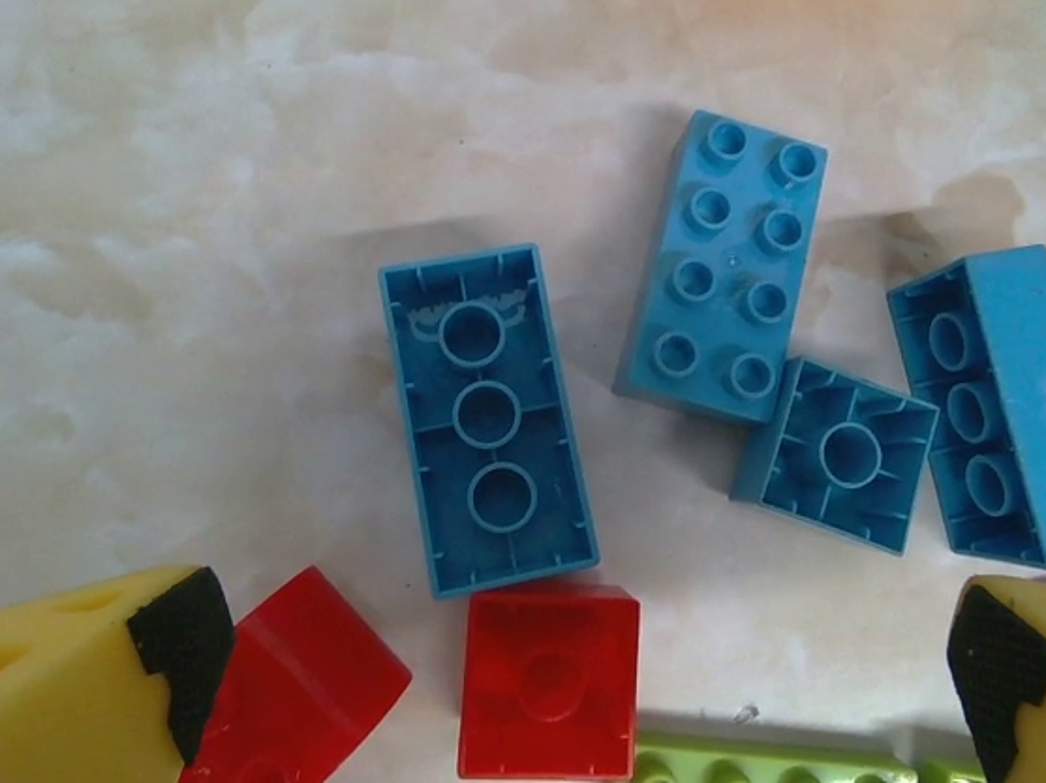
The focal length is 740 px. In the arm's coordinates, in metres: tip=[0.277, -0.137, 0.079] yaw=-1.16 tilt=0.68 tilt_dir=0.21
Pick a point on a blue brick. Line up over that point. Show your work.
Blue brick: at (504, 509)
Going straight down, the gripper lands at: (548, 571)
Gap right in the picture ≈ -0.008 m
Gap up in the picture ≈ 0.011 m
Picture right, in the arm's axes = (cos(yaw), sin(yaw)) = (cos(-1.16), sin(-1.16)) = (0.399, -0.917)
Picture up, in the arm's axes = (-sin(yaw), cos(yaw)) = (0.917, 0.399)
Move = gap right × picture right + gap up × picture up = -0.008 × (0.399, -0.917) + 0.011 × (0.917, 0.399) = (0.007, 0.012) m
New position = tip + move = (0.277, -0.137) + (0.007, 0.012) = (0.284, -0.125) m
Length of the move = √(0.007² + 0.012²) = 0.014 m
Lined up before the move (within 0.02 m)? 0.014 < 0.02, so yes
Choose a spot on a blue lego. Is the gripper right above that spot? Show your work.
Blue lego: at (992, 352)
Going straight down, the gripper lands at: (548, 571)
Gap right in the picture ≈ 0.087 m
Gap up in the picture ≈ 0.043 m
Picture right, in the arm's axes = (cos(yaw), sin(yaw)) = (cos(-1.16), sin(-1.16)) = (0.399, -0.917)
Picture up, in the arm's axes = (-sin(yaw), cos(yaw)) = (0.917, 0.399)
Move = gap right × picture right + gap up × picture up = 0.087 × (0.399, -0.917) + 0.043 × (0.917, 0.399) = (0.074, -0.063) m
New position = tip + move = (0.277, -0.137) + (0.074, -0.063) = (0.351, -0.200) m
Length of the move = √(0.074² + (-0.063)²) = 0.097 m
Lined up (within 0.02 m)? 0.097 ≥ 0.02, so no
